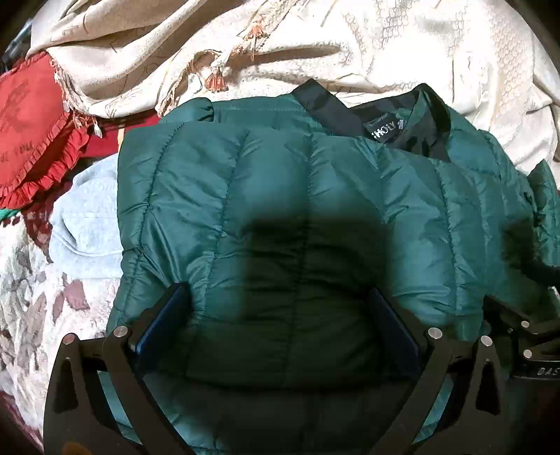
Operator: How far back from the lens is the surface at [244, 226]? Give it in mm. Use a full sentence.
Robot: From the lens, the surface at [244, 226] is about 113 millimetres away.
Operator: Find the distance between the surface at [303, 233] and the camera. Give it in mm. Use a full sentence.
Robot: The z-distance from the camera to the surface at [303, 233] is 111 millimetres.
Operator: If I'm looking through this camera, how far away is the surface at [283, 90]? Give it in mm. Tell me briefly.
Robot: The surface at [283, 90] is at a depth of 201 millimetres.
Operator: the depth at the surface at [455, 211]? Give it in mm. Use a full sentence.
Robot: The camera's distance to the surface at [455, 211] comes out to 111 millimetres.
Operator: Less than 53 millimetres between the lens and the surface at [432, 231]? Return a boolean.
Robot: false
